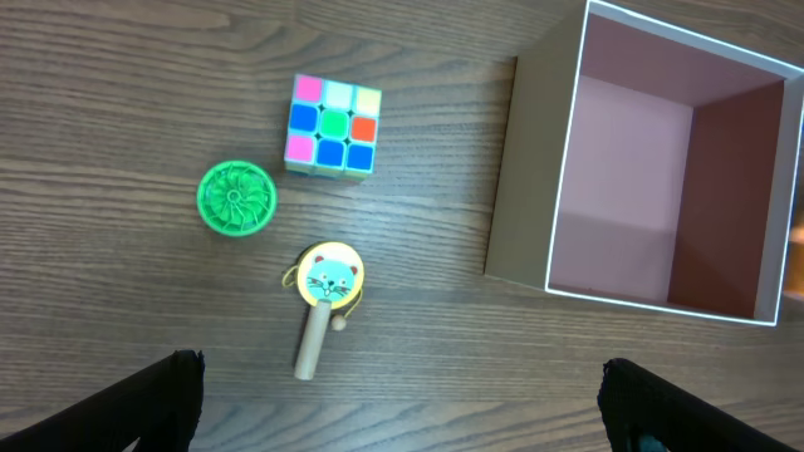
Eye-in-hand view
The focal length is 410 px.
<question>In a sideways sweep starting at the far left edge of the camera view, does the gripper line up with the green disc after or before its current spot?</question>
<answer>Before.</answer>
<question>Cutting away the image from the bottom up, is the colourful cube at (333, 123) gone before the wooden cat-face rattle?</question>
<answer>No.</answer>
<question>Which edge of the image, left or right, is the green disc closer to than the gripper is?</question>
<answer>Left.</answer>
